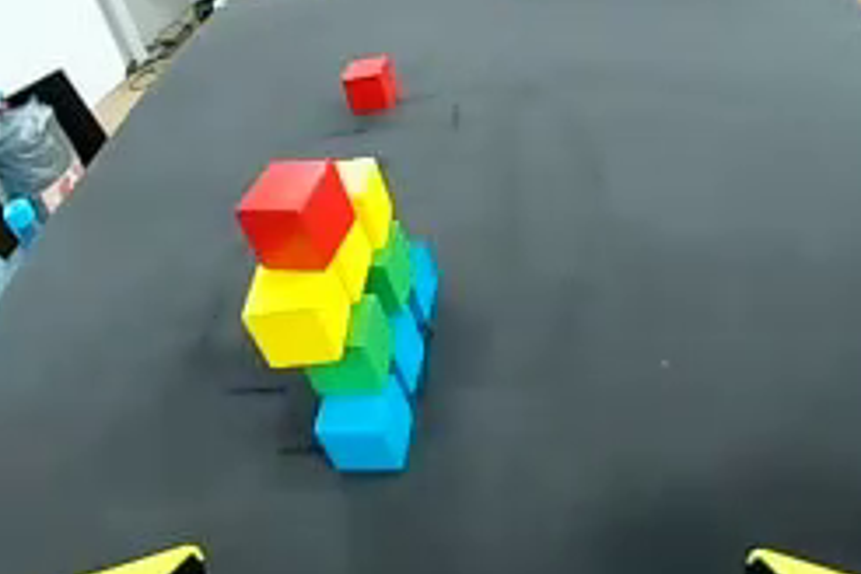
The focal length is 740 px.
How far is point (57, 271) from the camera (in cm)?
48.6
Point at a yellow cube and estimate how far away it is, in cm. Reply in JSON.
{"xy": [292, 309], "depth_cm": 26.2}
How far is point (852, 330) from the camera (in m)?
0.308
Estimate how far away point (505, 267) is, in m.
0.387
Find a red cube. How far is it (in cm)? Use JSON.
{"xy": [292, 215], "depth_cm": 25.5}
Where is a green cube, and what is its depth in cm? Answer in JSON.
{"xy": [362, 372], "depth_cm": 29.1}
